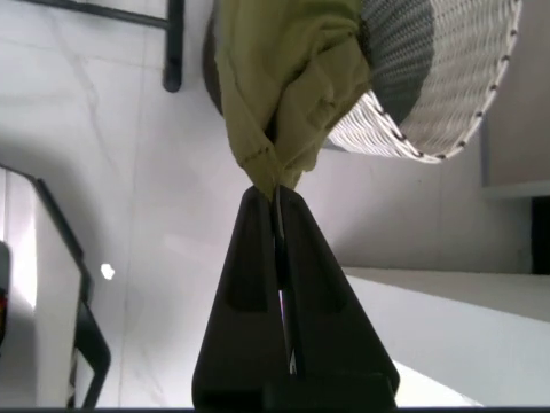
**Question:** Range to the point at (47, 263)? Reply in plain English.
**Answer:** The distance between the lens and the point at (47, 263) is 46.9 cm.

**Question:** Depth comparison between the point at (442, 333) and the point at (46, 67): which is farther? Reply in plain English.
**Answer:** In this photo, of the point at (442, 333) and the point at (46, 67), the more distant one is the point at (46, 67).

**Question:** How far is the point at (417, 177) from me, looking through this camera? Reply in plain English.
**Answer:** The z-distance from the camera to the point at (417, 177) is 108.5 cm.

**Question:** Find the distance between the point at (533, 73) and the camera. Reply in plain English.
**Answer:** From where the picture was taken, the point at (533, 73) is about 108.1 cm away.

